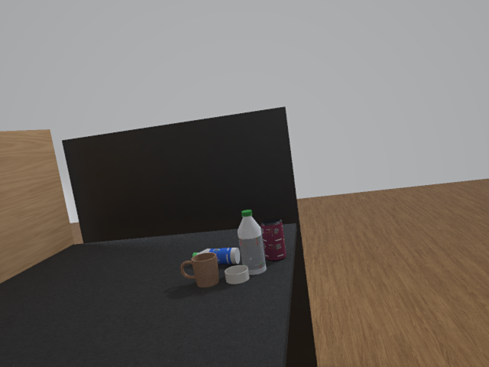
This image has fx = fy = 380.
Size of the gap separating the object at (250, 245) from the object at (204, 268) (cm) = 7.4 centimetres
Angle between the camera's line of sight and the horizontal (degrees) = 8 deg
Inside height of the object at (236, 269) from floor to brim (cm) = 2.5 centimetres
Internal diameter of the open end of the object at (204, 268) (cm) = 6.4 centimetres
